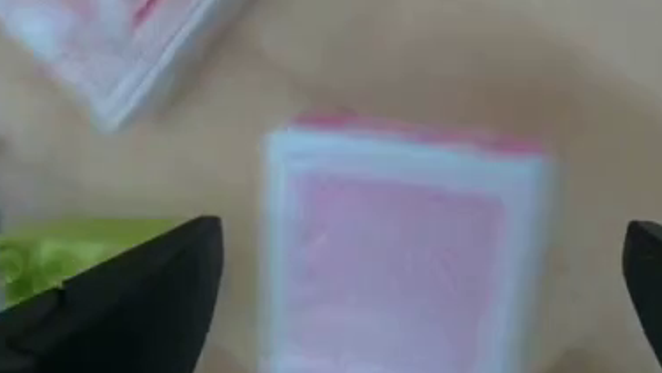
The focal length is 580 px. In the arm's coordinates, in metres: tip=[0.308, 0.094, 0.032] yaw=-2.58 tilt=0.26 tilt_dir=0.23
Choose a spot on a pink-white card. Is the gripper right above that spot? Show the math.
Pink-white card: pixel (399, 285)
Spot straight below the gripper: (446, 192)
Gap right in the picture ≈ -0.011 m
Gap up in the picture ≈ -0.026 m
Picture right, in the arm's axes = (cos(yaw), sin(yaw)) = (cos(-2.58), sin(-2.58)) = (-0.846, -0.533)
Picture up, in the arm's axes = (-sin(yaw), cos(yaw)) = (0.533, -0.846)
Move = gap right * picture right + gap up * picture up = -0.011 * (-0.846, -0.533) + (-0.026) * (0.533, -0.846) = (-0.005, 0.028) m
Target = tip + move = (0.308, 0.094) + (-0.005, 0.028) = (0.303, 0.122) m
Distance to move = sqrt((-0.005)^2 + 0.028^2) = 0.028 m
Lined up (within 0.02 m)? 0.028 >= 0.02, so no
